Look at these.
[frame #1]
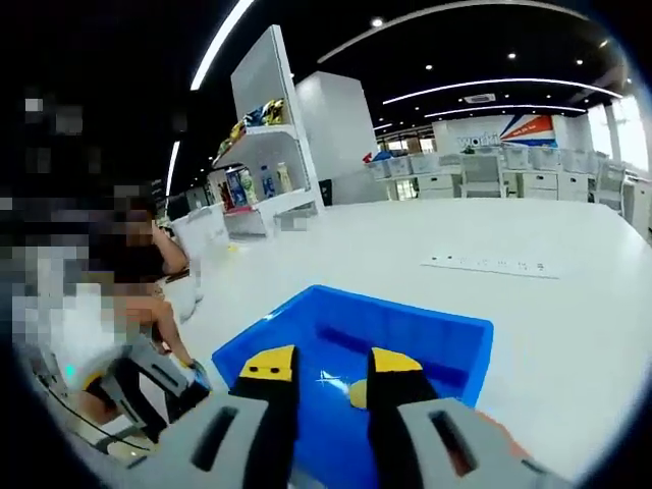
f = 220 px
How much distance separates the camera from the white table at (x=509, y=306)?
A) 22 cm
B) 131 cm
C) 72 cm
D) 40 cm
A) 22 cm
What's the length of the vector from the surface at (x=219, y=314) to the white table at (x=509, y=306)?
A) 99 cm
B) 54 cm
B) 54 cm
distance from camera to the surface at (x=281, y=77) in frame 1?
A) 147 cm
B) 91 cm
B) 91 cm
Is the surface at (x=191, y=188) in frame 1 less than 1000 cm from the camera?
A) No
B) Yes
B) Yes
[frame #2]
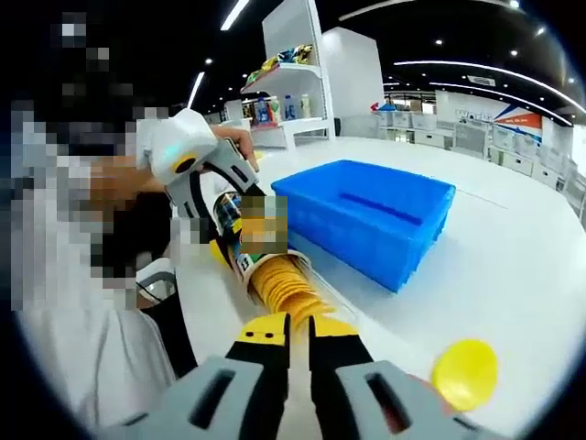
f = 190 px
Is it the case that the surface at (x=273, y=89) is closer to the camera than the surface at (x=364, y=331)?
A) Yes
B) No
B) No
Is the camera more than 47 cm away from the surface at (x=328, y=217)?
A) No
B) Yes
A) No
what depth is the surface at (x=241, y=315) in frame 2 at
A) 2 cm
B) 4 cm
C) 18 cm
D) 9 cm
C) 18 cm
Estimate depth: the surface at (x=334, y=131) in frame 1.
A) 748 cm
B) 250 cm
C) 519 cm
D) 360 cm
B) 250 cm
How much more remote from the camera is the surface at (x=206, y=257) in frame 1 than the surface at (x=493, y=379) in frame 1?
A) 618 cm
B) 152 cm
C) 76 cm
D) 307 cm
C) 76 cm
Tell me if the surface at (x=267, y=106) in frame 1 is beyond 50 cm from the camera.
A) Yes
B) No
A) Yes
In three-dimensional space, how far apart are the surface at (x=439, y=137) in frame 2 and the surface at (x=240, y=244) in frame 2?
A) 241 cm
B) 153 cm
A) 241 cm
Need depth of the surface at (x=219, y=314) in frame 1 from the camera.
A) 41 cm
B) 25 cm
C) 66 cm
A) 41 cm
